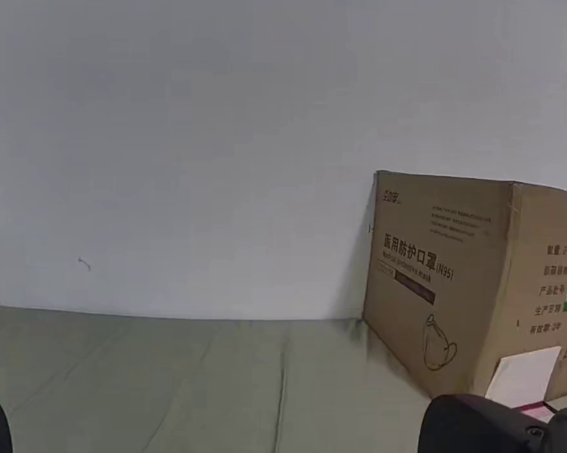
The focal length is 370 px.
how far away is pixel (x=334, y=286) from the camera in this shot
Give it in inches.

Approx. 47.4 inches

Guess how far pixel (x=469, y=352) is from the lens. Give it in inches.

Approx. 26.7 inches

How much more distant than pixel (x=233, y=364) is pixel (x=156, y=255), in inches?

Approx. 8.4 inches

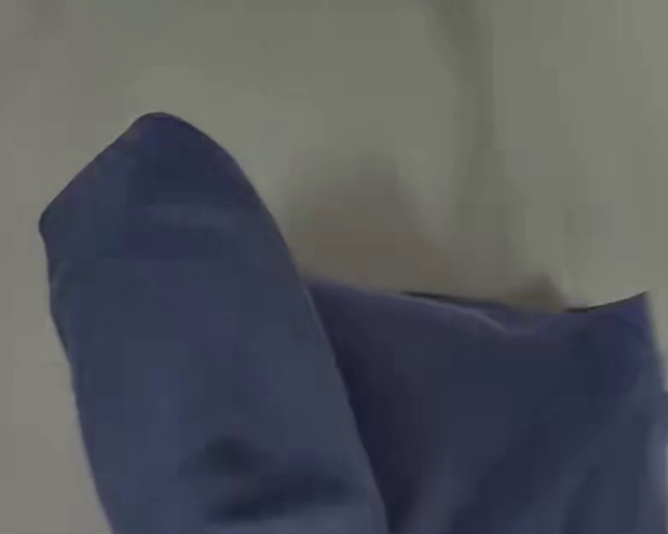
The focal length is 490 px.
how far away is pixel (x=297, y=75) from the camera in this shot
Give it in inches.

Approx. 8.2 inches

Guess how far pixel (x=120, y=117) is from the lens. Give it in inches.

Approx. 7.2 inches

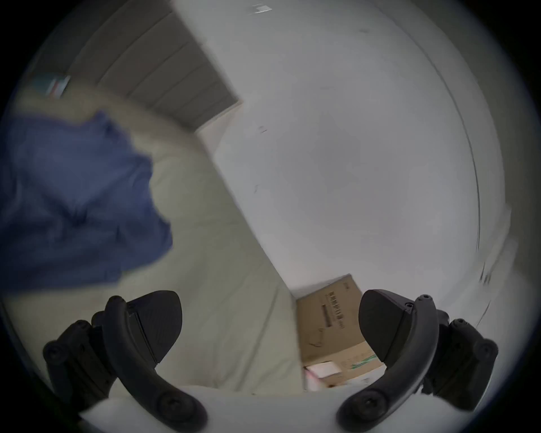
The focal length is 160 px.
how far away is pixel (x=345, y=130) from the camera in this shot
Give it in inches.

Approx. 35.7 inches

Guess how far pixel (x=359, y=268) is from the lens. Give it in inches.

Approx. 43.9 inches

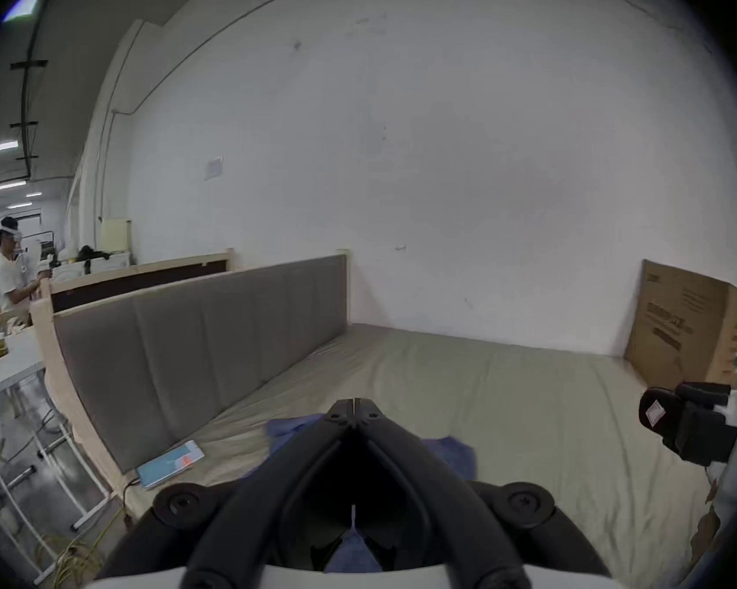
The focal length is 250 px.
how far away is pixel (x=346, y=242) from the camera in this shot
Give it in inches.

Approx. 48.5 inches

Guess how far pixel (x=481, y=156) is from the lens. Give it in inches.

Approx. 36.1 inches

